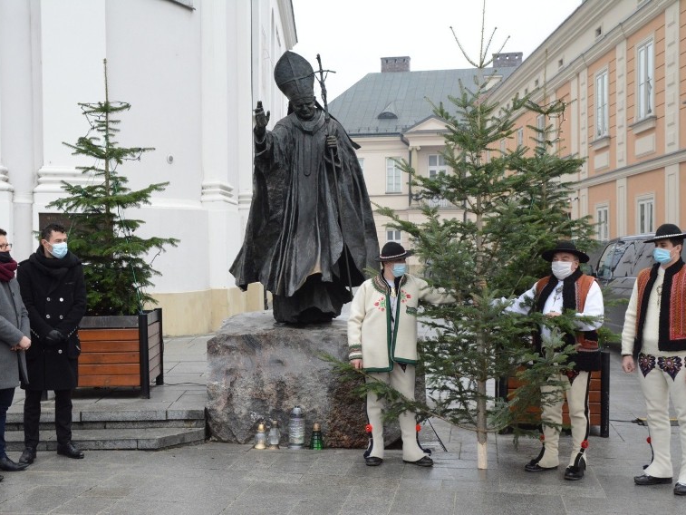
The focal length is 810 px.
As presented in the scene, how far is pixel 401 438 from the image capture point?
6.43 metres

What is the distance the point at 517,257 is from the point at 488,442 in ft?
5.99

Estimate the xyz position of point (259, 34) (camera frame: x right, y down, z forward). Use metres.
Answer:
(-1.92, -5.13, 18.74)

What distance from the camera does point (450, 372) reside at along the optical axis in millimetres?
5746

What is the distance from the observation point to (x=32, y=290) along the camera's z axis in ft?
20.7

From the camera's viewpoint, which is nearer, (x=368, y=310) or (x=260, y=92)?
(x=368, y=310)

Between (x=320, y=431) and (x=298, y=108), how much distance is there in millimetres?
2680

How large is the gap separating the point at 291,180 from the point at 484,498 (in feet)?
9.92

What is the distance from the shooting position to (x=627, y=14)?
898 inches

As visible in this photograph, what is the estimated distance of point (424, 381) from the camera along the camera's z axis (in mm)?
6759

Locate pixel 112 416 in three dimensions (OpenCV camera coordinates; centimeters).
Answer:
(-194, 134, 685)

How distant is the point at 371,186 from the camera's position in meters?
52.6

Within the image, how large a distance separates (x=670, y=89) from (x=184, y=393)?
15.8 metres

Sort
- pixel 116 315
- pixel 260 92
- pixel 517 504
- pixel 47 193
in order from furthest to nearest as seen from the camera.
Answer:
pixel 260 92 > pixel 47 193 > pixel 116 315 > pixel 517 504

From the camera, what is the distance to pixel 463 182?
5.96m

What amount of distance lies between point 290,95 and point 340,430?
9.22 feet

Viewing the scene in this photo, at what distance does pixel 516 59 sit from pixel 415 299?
207 feet

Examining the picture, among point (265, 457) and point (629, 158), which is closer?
point (265, 457)

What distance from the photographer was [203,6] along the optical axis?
14.0 m

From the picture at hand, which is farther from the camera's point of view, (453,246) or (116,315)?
(116,315)

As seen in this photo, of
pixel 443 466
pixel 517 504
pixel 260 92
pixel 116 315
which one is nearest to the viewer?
pixel 517 504

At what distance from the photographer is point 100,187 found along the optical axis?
794 cm

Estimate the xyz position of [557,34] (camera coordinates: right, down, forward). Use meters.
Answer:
(7.62, -7.93, 28.72)
